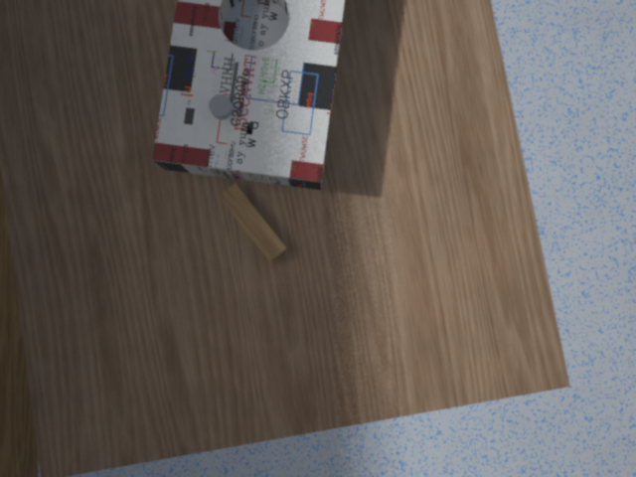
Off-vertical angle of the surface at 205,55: 90 degrees
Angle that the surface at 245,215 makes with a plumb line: 90 degrees
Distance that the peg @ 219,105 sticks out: 0.9 cm
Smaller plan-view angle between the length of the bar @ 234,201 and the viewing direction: 43 degrees
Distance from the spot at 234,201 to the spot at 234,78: 9.0 cm
